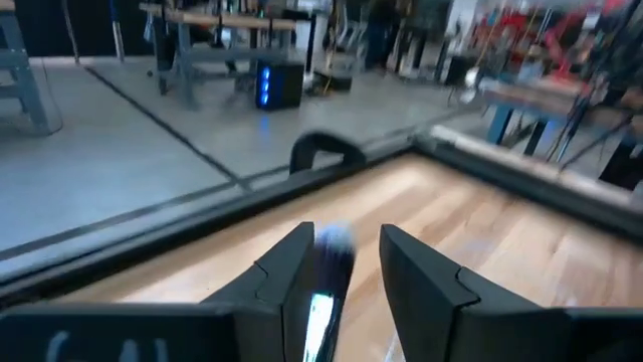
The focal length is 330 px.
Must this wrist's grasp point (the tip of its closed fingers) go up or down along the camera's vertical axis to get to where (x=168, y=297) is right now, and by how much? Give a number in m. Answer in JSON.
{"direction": "down", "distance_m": 0.060}

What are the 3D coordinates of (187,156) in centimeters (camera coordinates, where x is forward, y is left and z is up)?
(218.4, 91.7, 18.5)

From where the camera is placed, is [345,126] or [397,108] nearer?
[345,126]

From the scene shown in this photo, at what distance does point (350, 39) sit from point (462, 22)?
4.863 ft

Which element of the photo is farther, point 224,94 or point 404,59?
point 404,59

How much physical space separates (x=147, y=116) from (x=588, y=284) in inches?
121.03

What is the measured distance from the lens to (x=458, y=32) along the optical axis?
429.6cm

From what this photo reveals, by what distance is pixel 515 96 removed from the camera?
127.0 centimetres

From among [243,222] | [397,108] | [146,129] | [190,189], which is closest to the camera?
[243,222]

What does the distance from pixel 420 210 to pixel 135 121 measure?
2827mm

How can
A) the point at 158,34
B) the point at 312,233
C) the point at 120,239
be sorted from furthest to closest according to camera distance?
the point at 158,34
the point at 120,239
the point at 312,233

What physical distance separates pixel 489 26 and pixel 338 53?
192.8 cm

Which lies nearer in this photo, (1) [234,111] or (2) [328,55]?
(1) [234,111]

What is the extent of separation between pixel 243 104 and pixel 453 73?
292.4 centimetres

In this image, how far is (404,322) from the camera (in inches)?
3.32

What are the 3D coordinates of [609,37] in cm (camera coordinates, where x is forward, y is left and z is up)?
(116.5, -103.2, 52.8)

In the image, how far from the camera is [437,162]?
507 millimetres

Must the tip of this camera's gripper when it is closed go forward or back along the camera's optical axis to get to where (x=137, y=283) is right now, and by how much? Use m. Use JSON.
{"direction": "forward", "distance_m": 0.124}

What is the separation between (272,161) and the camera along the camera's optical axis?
2280mm

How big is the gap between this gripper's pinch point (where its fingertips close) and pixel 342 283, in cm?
1.8

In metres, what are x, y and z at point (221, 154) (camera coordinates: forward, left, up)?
(2.274, 0.714, 0.206)

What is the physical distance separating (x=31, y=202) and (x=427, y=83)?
467.1 centimetres

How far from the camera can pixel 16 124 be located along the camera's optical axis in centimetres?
227.7

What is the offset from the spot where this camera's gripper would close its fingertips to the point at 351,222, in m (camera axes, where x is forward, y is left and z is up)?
(0.225, -0.018, -0.021)

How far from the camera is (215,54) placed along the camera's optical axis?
9.999 feet

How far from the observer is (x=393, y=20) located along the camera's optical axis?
174.92 inches

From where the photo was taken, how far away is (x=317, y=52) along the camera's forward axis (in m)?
4.281
